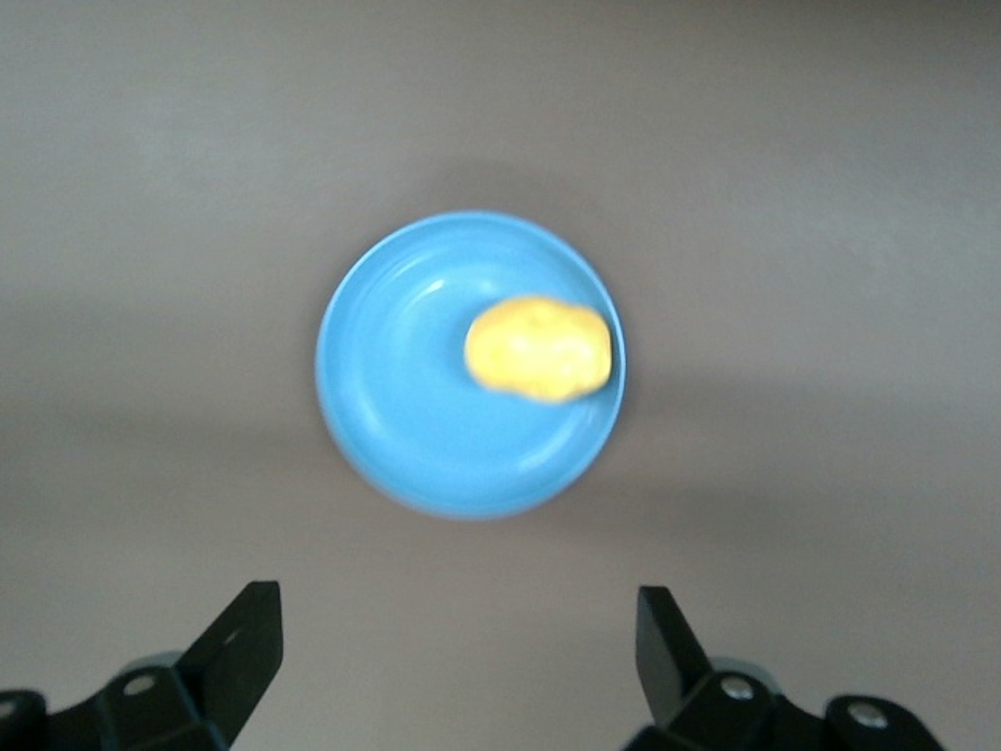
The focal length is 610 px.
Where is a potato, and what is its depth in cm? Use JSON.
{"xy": [535, 349], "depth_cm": 35.9}
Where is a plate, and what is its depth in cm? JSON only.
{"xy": [409, 407], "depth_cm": 40.8}
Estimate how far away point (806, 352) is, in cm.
41.1
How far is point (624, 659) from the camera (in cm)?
44.6
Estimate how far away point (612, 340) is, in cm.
39.6
